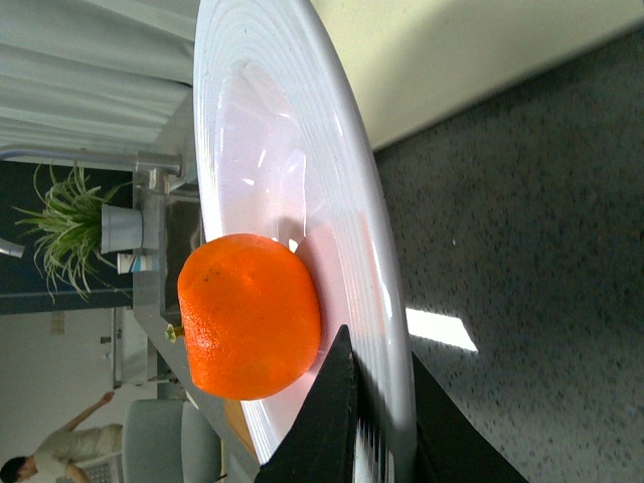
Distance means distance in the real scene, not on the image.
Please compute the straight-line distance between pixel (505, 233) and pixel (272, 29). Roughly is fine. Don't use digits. sixteen centimetres
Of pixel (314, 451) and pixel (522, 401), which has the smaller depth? pixel (314, 451)
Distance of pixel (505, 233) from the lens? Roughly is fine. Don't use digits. twenty-one centimetres
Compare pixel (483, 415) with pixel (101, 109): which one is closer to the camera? pixel (483, 415)
